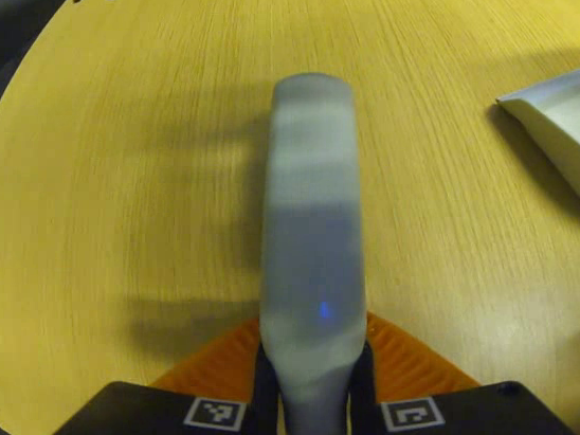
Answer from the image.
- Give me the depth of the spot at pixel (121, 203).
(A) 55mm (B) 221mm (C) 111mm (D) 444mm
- B
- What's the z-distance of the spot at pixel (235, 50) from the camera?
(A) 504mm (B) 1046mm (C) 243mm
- C
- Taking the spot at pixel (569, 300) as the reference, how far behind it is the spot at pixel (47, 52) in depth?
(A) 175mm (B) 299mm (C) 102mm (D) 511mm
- A
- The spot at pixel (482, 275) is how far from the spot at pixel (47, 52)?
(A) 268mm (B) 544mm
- B
